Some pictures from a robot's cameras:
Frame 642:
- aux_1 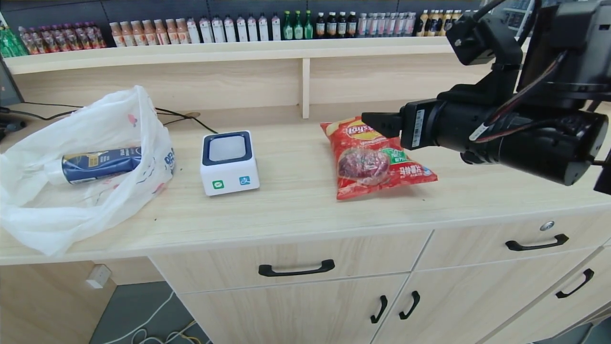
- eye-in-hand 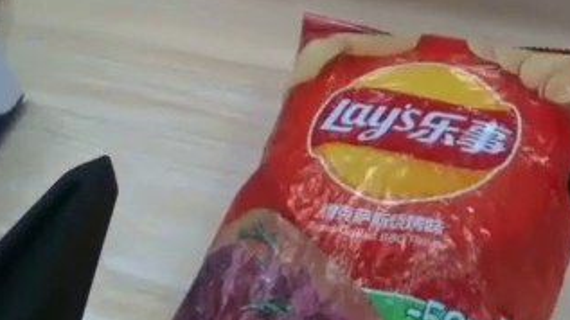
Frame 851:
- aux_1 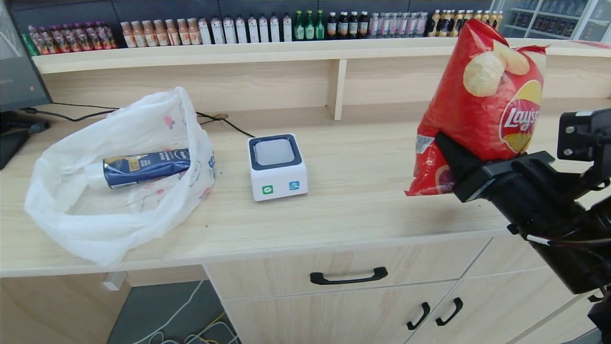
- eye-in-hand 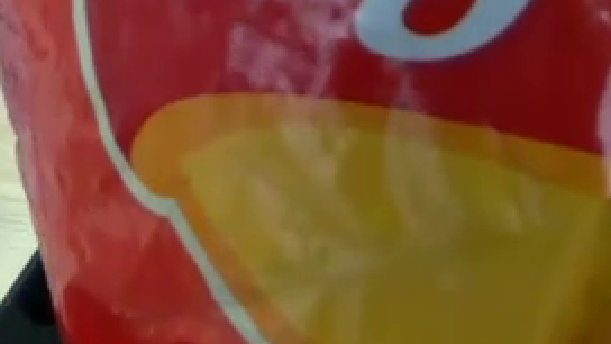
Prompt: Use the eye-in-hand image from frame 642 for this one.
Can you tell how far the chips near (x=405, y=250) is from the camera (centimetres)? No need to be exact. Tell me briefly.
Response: About 20 centimeters.

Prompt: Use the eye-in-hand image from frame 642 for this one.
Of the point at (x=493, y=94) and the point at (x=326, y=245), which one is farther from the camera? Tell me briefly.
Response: The point at (x=493, y=94), it's more distant.

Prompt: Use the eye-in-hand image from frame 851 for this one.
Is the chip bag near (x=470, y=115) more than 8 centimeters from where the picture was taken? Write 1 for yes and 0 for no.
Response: 0

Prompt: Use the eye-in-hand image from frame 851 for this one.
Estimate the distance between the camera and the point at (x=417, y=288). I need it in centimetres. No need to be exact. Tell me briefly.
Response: I'd say 6 centimeters.

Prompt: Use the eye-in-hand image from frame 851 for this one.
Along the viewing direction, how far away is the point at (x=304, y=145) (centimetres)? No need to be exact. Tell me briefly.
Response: 5 centimeters or so.

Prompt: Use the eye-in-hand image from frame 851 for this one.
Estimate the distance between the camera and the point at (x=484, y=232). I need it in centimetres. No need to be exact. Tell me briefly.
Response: Its depth is about 5 centimeters.

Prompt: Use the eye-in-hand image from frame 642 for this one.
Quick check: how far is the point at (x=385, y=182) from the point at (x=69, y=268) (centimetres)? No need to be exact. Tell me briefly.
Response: Close to 15 centimeters.

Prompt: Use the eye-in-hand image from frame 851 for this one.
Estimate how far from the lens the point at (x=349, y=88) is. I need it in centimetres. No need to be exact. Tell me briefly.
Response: The camera is 5 centimeters from the point at (x=349, y=88).

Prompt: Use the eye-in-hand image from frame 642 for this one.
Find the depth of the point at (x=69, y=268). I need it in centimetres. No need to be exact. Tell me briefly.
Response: It's roughly 9 centimeters from the lens.

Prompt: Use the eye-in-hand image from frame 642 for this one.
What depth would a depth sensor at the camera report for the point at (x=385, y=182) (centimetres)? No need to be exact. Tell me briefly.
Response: 22 centimeters, roughly.

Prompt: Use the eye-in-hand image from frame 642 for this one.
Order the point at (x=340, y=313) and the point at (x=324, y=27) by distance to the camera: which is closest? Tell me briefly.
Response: The point at (x=340, y=313) is nearer the lens.

